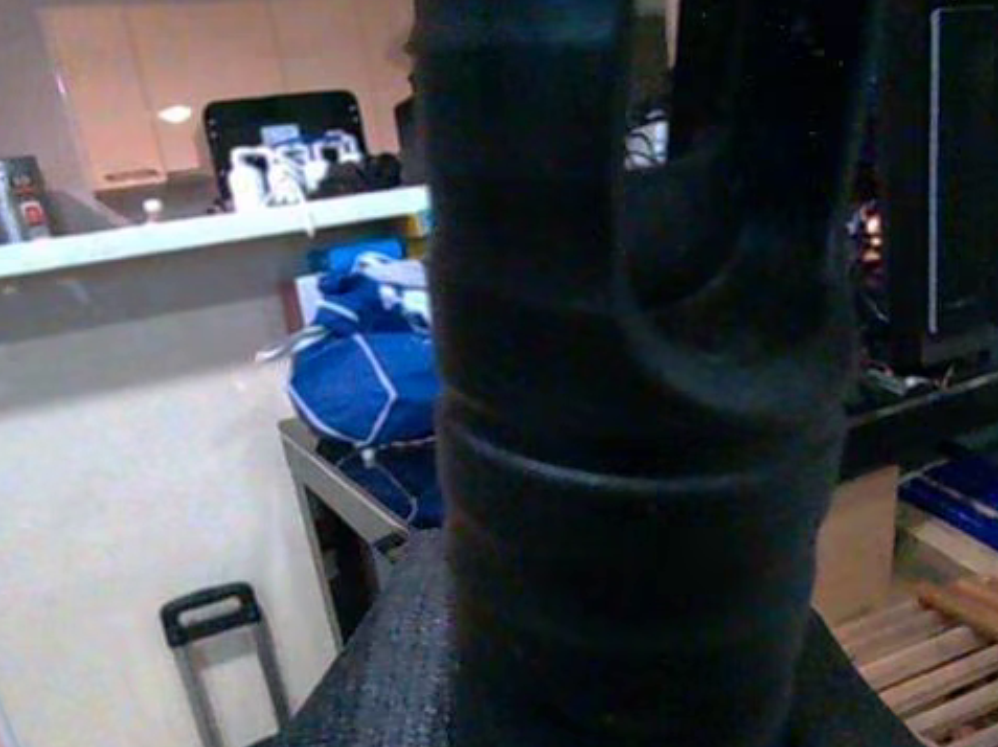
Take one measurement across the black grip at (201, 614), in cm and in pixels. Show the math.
Physical span ≈ 15.0 cm
Endpoints: (164, 626), (256, 598)
Span in pixels = √((256 − 164)² + (626 − 598)²) = 96 px
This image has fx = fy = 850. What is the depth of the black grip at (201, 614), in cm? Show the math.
Distance from the camera = focal length × physical span ÷ span in pixels = 850 × 15.0 ÷ 96 = 132.8 cm
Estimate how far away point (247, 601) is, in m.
1.429
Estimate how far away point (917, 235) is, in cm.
97.2
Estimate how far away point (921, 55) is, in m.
0.920
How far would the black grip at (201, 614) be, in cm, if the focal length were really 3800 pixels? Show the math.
Distance from the camera = focal length × physical span ÷ span in pixels = 3800 × 15.0 ÷ 96 = 593.8 cm
